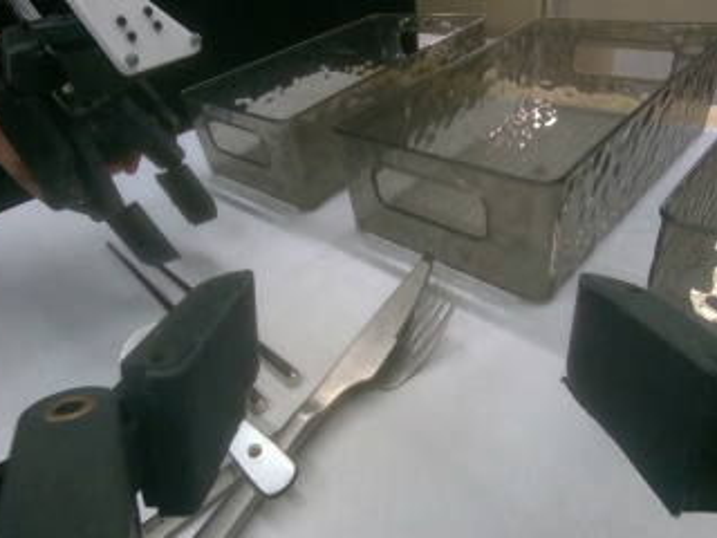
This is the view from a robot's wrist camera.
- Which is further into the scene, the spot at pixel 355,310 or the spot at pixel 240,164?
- The spot at pixel 240,164
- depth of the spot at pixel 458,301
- 27.9 centimeters
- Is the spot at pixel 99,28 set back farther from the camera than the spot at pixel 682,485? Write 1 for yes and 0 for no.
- 1
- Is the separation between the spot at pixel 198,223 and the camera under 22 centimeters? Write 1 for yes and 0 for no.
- 0
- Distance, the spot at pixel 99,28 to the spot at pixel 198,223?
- 13.9 centimeters
